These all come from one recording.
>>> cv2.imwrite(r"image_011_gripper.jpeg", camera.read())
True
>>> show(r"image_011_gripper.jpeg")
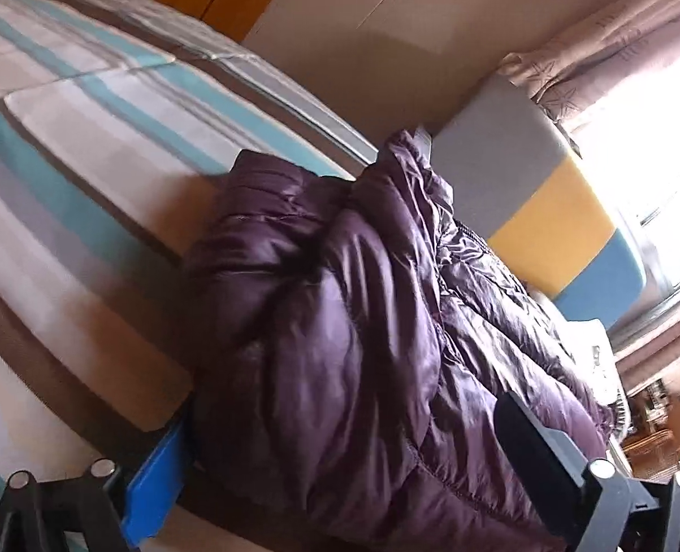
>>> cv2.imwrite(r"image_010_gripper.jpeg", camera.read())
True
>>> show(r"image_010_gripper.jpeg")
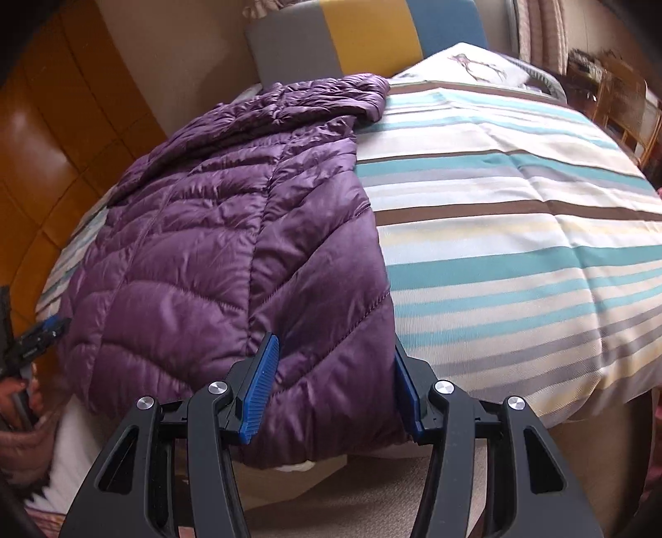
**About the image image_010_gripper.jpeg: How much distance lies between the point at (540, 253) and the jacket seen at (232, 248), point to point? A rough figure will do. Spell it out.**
two hundred fourteen millimetres

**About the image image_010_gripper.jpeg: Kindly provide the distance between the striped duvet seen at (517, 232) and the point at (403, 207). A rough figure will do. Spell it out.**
ninety millimetres

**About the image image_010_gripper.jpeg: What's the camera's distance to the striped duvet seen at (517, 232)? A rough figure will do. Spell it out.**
one hundred forty-six millimetres

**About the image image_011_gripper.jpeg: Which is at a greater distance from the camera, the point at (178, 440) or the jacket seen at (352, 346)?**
the jacket seen at (352, 346)

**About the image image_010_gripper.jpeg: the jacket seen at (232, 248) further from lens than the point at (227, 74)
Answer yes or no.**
no

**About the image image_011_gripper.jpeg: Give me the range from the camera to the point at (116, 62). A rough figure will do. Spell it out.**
two hundred forty-two millimetres

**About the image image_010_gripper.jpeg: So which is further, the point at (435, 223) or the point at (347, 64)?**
the point at (347, 64)

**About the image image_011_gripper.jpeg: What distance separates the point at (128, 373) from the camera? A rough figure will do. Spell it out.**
one hundred fifteen millimetres

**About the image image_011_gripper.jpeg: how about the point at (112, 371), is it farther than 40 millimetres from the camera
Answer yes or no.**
yes

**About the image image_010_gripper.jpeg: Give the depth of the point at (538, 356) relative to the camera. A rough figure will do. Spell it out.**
ninety-nine millimetres

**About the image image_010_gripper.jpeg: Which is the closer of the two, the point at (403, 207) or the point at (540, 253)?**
the point at (540, 253)

